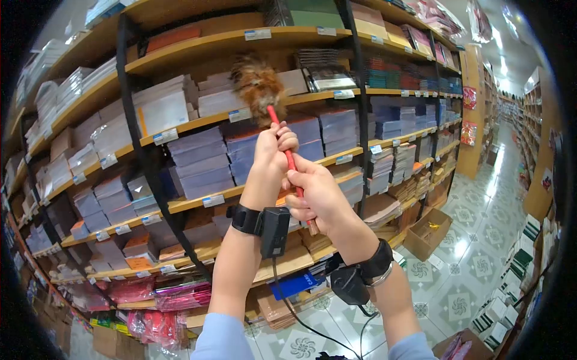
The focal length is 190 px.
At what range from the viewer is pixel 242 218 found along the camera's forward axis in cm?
25.1

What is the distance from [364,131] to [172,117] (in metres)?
0.793

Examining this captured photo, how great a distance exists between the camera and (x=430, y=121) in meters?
1.035

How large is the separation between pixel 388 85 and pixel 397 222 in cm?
139.2

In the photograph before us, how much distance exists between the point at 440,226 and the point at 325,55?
2.097m

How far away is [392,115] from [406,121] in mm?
145

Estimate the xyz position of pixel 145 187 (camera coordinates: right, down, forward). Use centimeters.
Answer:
(-50.9, 3.1, 54.2)

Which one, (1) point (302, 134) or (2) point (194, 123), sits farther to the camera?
(1) point (302, 134)

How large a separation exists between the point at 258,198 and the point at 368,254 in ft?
0.546

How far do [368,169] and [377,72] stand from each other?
0.516 metres

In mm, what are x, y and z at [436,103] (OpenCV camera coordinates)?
(1164, -578, 970)

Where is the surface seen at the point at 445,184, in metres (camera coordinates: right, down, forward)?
(2.265, 0.089, 1.872)

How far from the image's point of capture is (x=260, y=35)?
471mm

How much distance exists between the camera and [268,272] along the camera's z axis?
3.172 ft

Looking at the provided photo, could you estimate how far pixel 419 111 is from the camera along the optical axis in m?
0.921

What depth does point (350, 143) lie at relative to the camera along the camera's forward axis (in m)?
0.809

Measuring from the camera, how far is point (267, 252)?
0.763 ft

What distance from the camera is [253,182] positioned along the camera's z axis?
26.4 centimetres

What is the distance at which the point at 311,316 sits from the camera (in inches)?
46.39
